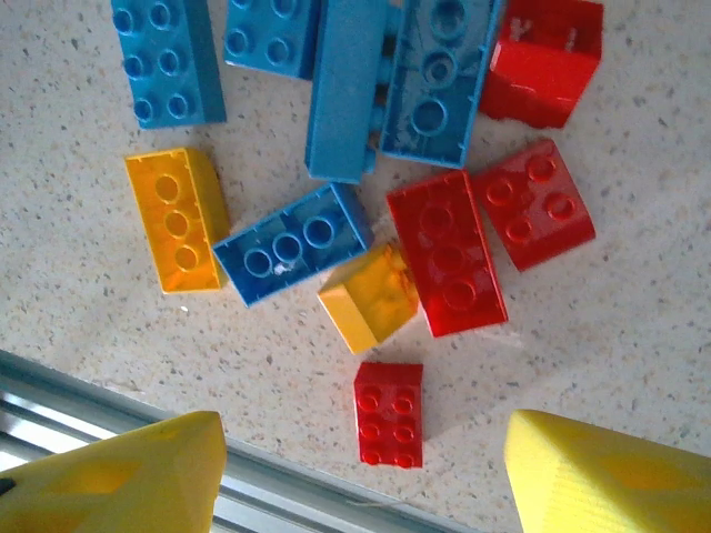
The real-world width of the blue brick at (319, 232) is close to 30 millimeters.
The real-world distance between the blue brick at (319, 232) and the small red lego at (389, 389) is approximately 80 millimeters.
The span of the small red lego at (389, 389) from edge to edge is 30 millimeters.
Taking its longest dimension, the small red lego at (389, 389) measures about 49 millimeters.
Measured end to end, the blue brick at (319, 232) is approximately 67 millimeters.
